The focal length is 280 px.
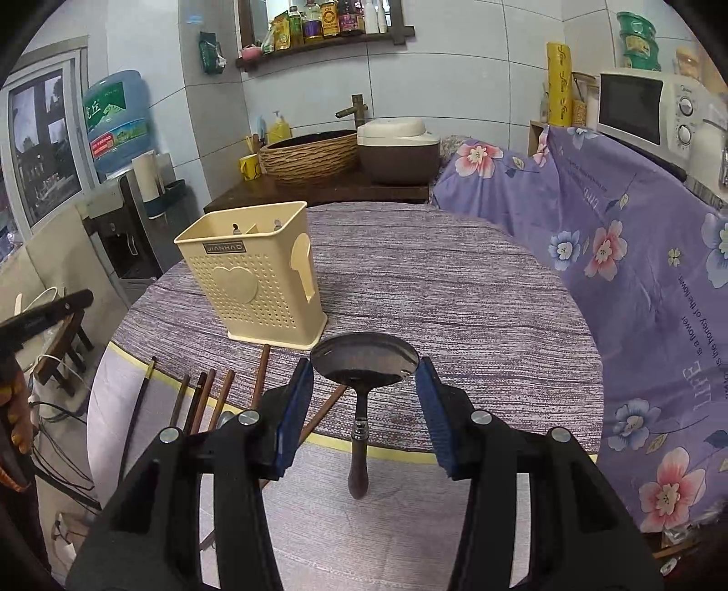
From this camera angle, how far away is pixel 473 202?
27.29 inches

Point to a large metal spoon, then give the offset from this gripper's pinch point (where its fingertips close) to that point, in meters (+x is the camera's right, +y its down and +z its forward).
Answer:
[364, 356], offset (-0.001, -0.008, -0.006)

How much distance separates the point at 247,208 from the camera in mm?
285

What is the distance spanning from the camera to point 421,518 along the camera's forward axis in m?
0.164

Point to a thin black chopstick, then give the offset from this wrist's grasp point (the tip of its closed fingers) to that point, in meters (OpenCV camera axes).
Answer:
(136, 409), offset (-0.301, 0.116, 0.122)

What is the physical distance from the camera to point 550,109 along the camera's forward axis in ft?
2.305

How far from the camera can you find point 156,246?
2.694ft

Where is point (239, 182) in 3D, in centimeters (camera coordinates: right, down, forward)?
(-55.4, -48.9, 107.7)

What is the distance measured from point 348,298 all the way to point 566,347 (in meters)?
0.296

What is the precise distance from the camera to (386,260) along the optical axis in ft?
1.465

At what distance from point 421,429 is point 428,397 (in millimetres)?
161

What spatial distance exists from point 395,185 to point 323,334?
572 mm

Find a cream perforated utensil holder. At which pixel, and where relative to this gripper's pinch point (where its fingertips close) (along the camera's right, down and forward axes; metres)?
(255,282), offset (-0.109, -0.047, 0.133)

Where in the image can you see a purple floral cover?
(636, 227)

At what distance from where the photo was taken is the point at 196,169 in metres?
0.846

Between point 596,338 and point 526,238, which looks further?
point 526,238

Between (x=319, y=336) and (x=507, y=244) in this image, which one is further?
(x=507, y=244)

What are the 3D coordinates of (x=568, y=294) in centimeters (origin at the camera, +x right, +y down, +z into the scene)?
(29.9, 0.2, 33.2)

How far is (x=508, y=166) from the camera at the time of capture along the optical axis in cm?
64.9

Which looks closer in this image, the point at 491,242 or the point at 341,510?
the point at 341,510

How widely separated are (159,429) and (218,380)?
0.103 metres

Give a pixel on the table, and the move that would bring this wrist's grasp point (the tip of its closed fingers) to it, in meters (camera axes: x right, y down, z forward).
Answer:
(456, 282), offset (0.130, -0.052, 0.257)
